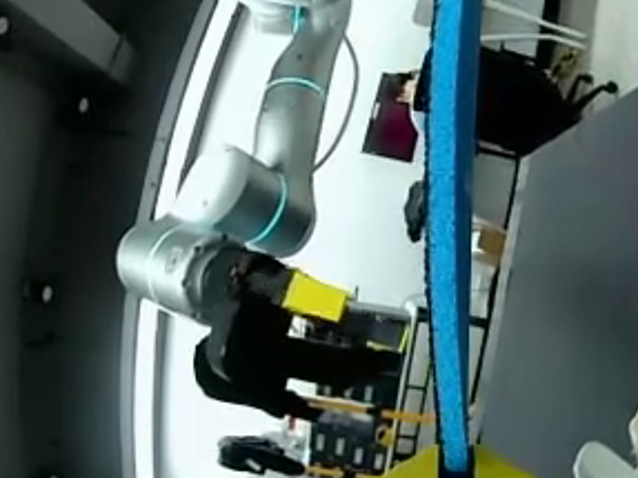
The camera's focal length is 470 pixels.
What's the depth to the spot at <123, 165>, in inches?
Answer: 120.4 in
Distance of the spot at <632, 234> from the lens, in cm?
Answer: 46.4 cm
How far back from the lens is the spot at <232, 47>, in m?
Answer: 3.366 m
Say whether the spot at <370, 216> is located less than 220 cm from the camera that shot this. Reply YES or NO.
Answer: NO
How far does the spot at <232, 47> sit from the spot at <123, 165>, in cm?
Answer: 117.6 cm
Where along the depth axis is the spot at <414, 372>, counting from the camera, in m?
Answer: 3.207 m
